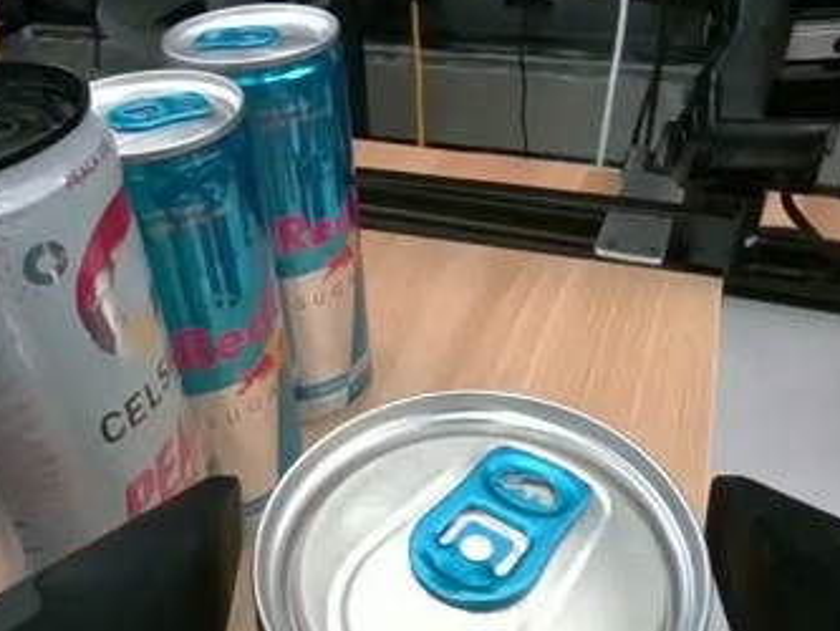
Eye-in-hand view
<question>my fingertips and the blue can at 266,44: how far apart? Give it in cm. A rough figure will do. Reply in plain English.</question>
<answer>Straight-line range from the fingertips to the blue can at 266,44: 17cm.</answer>
